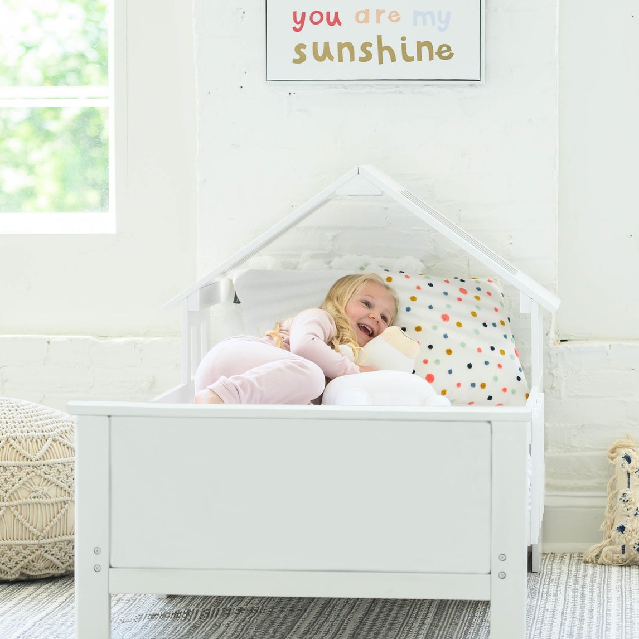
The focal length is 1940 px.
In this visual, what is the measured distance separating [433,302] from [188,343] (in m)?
0.64

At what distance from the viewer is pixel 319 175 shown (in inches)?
217

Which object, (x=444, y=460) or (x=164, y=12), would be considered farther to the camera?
(x=164, y=12)

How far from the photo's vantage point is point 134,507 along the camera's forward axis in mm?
3540

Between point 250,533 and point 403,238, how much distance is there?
2.14 metres

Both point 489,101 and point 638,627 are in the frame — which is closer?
point 638,627

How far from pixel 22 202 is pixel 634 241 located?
1.95 m

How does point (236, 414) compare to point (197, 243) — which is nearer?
point (236, 414)

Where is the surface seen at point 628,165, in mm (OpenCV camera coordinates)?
(877, -437, 5511)

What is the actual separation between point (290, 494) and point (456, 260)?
6.98ft

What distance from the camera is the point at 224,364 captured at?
4256 millimetres

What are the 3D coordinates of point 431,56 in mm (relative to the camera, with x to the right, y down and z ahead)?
(308, -722, 5336)

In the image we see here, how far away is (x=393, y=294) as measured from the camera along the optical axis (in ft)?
16.5

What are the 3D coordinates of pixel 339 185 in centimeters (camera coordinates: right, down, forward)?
(5, -32, 472)

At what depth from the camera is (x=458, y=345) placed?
16.1 ft

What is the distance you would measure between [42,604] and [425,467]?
4.13ft

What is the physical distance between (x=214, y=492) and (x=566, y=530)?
7.10 ft

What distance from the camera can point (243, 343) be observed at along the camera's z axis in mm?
4354

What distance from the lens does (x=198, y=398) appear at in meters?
3.77

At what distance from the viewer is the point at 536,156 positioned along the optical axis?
17.6 feet

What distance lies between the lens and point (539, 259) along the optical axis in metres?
5.40
